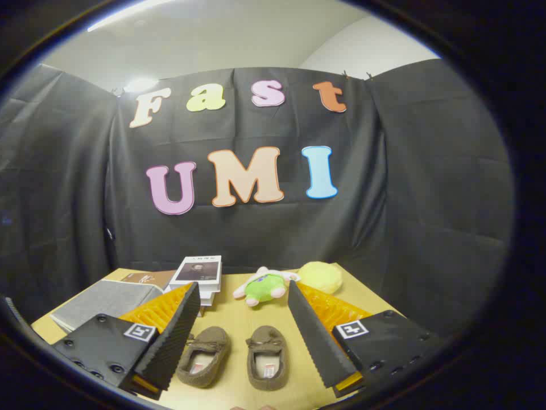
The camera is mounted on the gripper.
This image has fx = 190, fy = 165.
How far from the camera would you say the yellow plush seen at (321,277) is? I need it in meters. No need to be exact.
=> About 0.58 m
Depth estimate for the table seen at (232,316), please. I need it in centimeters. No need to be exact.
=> About 49 cm
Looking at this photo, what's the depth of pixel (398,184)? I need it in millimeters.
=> About 885 mm
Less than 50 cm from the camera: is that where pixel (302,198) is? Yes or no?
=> No
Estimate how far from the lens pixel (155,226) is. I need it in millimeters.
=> About 935 mm
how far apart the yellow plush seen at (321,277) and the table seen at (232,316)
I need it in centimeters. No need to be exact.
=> About 33 cm
